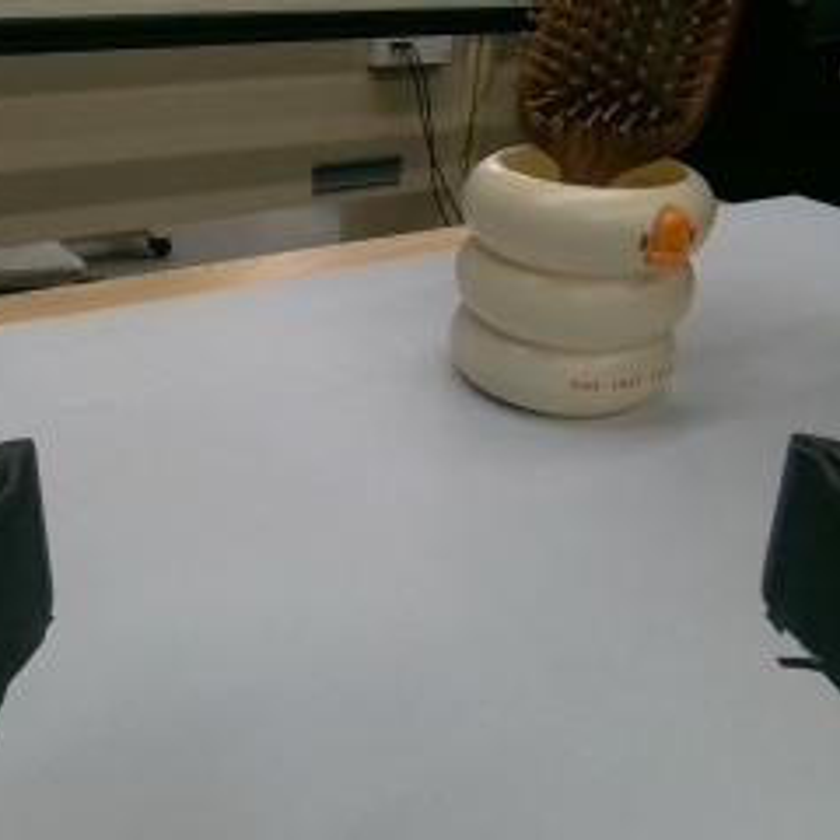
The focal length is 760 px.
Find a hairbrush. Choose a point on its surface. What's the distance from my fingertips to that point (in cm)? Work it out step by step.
Where the fingertips would meet: pixel (391, 470), depth: about 11.4 cm
Hairbrush: pixel (621, 57), depth: about 30.1 cm
Ahead = object depth - fingertip depth = 30.1 - 11.4 = 18.7 cm
Right of the fingertips: about 10.8 cm
Down from the fingertips: about -15.2 cm
Total distance = sqrt(ahead^2 + right^2 + down^2) = sqrt(18.7^2 + 10.8^2 + (-15.2)^2) = 26.4 cm
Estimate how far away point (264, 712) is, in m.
0.205
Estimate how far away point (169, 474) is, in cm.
29.7
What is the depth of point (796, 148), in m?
1.089
